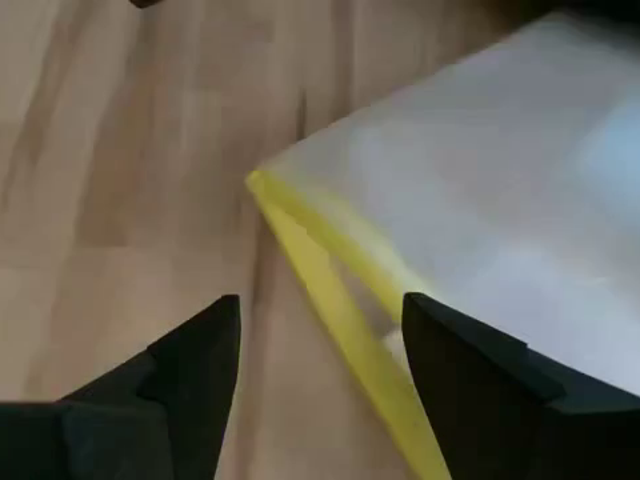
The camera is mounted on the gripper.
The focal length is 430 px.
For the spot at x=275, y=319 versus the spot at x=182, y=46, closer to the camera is the spot at x=275, y=319.
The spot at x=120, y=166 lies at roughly 8.2 in from the camera.
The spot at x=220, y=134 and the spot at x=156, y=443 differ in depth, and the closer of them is the spot at x=156, y=443.
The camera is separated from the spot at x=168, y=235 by 7.7 in.
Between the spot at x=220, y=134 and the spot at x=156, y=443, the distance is 7.2 in.
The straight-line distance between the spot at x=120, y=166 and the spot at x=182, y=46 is 3.1 in.
